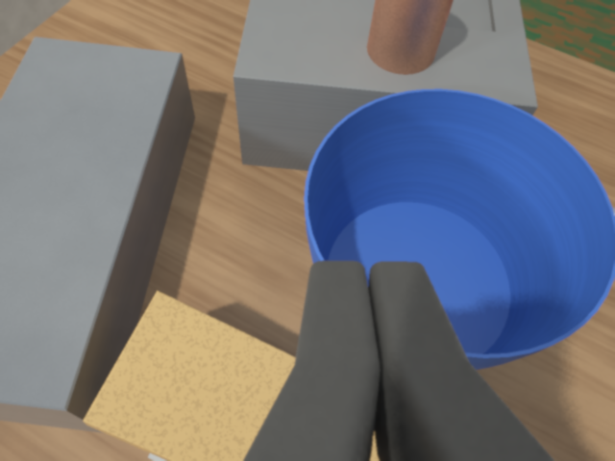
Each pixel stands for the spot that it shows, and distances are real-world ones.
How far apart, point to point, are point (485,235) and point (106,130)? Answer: about 21.3 centimeters
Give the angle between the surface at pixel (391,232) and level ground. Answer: about 0 deg
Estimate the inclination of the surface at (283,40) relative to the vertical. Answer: about 90 deg
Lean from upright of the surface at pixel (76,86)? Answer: about 90 deg
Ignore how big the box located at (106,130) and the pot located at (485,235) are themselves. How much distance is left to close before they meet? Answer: about 8.0 centimeters
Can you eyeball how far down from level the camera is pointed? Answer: about 60 deg
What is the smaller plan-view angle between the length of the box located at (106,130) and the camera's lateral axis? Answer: about 84 deg
